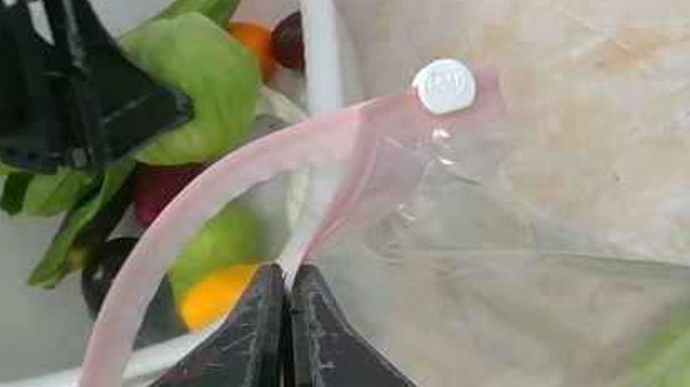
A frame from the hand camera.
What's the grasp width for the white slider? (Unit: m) 0.016 m
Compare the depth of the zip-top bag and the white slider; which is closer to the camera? the white slider
